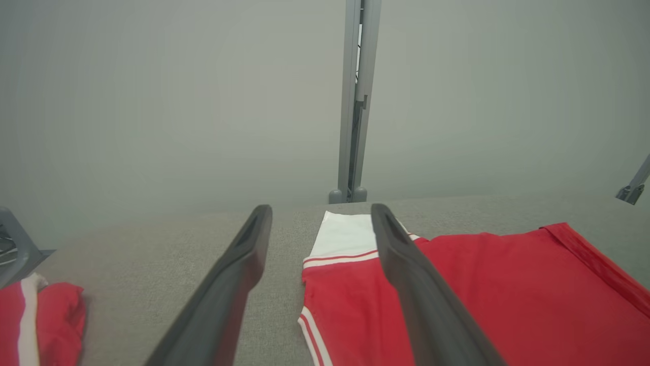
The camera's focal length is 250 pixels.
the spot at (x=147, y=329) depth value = 24.1 cm
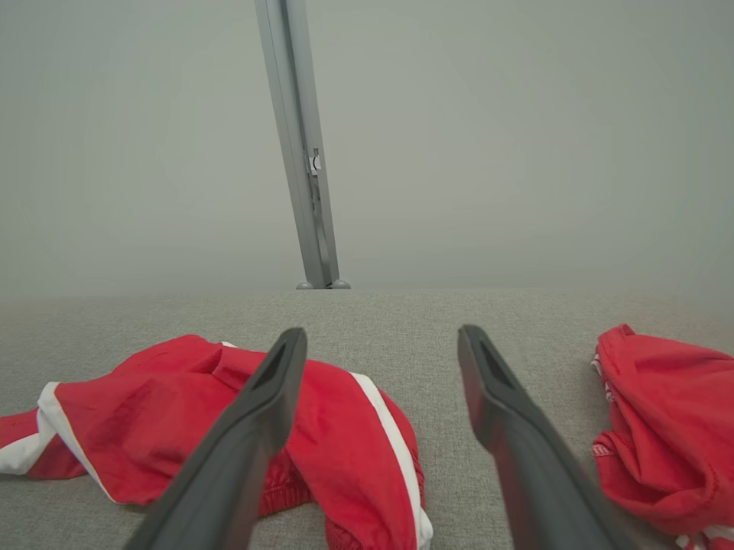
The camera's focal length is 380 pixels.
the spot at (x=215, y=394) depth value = 22.7 cm
